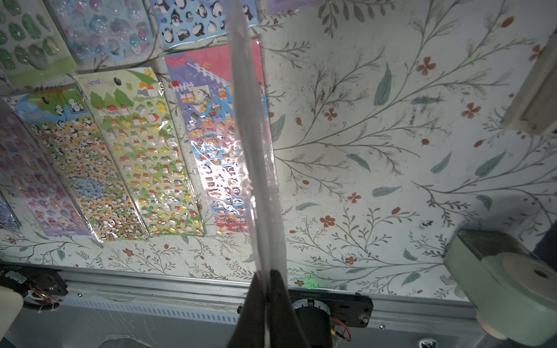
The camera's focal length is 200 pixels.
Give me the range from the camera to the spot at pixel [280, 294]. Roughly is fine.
7 centimeters

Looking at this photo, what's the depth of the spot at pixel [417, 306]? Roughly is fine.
32 centimeters

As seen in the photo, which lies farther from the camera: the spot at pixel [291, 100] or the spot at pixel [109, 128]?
The spot at pixel [109, 128]

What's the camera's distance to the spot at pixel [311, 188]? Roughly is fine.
24 centimeters

